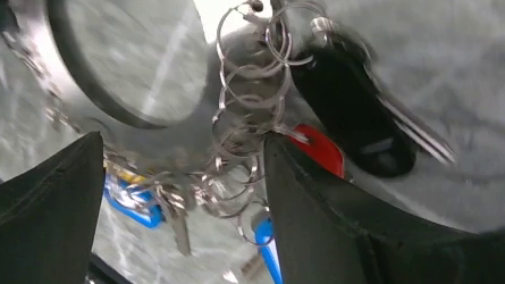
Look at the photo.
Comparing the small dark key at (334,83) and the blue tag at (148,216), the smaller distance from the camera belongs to the small dark key.
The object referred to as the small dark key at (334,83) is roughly 46 mm long.
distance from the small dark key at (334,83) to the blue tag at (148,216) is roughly 134 mm
